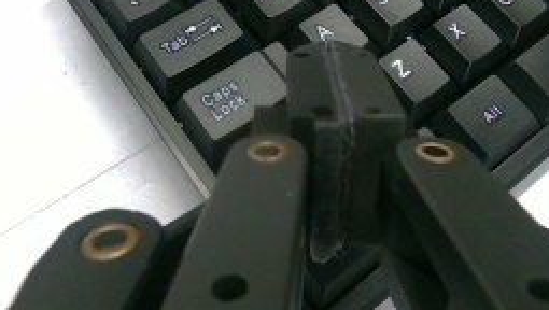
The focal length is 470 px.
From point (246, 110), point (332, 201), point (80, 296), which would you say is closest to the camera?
point (80, 296)

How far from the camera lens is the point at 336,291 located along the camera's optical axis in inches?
3.75

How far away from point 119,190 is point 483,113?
90mm

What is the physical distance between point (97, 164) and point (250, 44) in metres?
0.049

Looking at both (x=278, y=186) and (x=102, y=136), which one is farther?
(x=102, y=136)

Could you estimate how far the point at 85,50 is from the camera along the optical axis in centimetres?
13.3

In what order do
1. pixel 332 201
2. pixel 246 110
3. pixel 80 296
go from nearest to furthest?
1. pixel 80 296
2. pixel 332 201
3. pixel 246 110

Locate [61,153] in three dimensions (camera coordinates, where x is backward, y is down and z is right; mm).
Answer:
(-121, 0, -54)

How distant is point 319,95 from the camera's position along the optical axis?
0.081 metres

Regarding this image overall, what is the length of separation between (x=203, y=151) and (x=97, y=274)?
52 mm

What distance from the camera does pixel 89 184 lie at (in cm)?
11.9

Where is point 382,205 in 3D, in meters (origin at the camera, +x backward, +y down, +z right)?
(-0.078, 0.008, 0.018)

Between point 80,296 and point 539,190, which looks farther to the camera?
point 539,190

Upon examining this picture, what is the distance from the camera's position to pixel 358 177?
0.257ft

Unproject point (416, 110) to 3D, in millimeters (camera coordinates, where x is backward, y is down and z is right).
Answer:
(-108, -10, 33)

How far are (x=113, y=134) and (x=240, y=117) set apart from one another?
40mm

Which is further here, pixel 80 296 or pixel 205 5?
pixel 205 5

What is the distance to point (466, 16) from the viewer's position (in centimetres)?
11.6

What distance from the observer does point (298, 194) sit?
6.4cm

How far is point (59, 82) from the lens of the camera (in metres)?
0.128

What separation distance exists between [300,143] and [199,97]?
0.124ft

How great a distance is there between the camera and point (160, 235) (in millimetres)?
62
